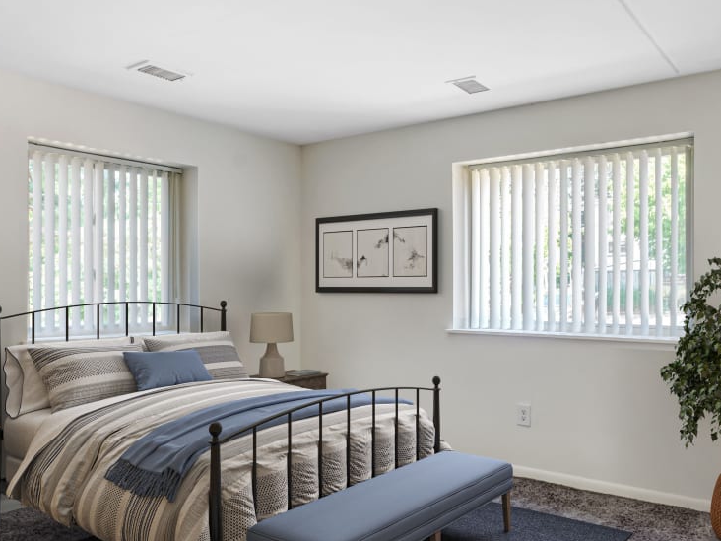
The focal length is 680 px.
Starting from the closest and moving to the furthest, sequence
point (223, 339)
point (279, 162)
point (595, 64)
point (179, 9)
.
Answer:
1. point (179, 9)
2. point (595, 64)
3. point (223, 339)
4. point (279, 162)

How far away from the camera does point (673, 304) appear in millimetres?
3990

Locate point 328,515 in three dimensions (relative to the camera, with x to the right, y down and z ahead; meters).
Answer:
(-0.12, 0.89, 2.47)

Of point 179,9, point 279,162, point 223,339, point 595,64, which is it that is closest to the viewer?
point 179,9

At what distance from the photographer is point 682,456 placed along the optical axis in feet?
12.5

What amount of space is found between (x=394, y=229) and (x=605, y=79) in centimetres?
182

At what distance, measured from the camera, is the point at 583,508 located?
3770 millimetres

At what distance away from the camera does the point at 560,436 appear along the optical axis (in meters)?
4.27

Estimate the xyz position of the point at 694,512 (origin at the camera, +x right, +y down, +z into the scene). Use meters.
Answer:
(1.82, 1.32, 3.72)

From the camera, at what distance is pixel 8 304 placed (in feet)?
12.2

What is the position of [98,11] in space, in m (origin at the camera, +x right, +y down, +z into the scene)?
(-1.13, -1.12, 2.88)

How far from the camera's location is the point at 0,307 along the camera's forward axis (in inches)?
140

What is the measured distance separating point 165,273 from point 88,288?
24.3 inches

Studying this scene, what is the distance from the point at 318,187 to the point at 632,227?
2476mm

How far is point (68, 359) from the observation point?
139 inches

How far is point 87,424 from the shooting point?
10.1 ft

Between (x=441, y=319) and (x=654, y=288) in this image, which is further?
(x=441, y=319)

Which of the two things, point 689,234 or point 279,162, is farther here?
point 279,162

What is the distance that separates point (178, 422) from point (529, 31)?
2376 millimetres

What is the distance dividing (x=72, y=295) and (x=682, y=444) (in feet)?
12.1

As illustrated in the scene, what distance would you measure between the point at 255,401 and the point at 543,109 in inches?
104

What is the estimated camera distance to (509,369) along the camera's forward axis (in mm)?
4499

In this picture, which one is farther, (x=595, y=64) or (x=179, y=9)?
(x=595, y=64)
